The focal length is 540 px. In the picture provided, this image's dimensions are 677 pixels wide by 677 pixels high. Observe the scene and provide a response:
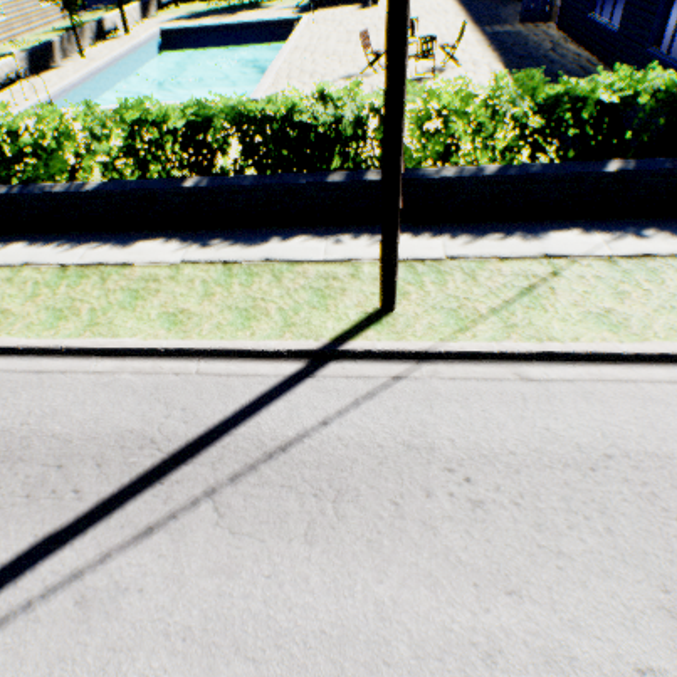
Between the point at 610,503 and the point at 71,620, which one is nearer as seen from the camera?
the point at 71,620

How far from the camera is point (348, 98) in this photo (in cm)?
877

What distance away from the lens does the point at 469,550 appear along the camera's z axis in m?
4.42

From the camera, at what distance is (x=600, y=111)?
28.4 feet

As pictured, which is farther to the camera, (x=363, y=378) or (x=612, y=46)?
(x=612, y=46)

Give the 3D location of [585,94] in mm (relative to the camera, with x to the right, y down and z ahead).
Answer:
(3572, -3537, 8518)

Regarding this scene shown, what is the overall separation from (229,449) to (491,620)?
9.17 ft

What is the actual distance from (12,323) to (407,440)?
5.60 metres

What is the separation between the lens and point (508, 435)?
17.8 ft

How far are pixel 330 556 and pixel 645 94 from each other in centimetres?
821

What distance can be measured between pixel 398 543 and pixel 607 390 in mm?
2948

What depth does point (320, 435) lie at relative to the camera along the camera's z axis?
5462 mm

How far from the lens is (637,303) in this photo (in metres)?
6.95

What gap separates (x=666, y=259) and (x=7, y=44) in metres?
33.2

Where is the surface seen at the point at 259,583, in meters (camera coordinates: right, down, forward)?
(-0.65, 1.99, 4.18)

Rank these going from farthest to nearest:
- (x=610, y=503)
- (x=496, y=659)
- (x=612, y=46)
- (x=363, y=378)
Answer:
(x=612, y=46), (x=363, y=378), (x=610, y=503), (x=496, y=659)

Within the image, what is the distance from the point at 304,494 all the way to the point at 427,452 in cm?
127

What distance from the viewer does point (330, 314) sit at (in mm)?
6979

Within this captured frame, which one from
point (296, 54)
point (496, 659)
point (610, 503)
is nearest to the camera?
point (496, 659)

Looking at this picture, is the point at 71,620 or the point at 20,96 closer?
the point at 71,620

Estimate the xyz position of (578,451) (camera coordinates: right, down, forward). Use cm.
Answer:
(224, 109, 525)

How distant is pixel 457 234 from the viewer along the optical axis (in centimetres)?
859

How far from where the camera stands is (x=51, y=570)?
4.27 m
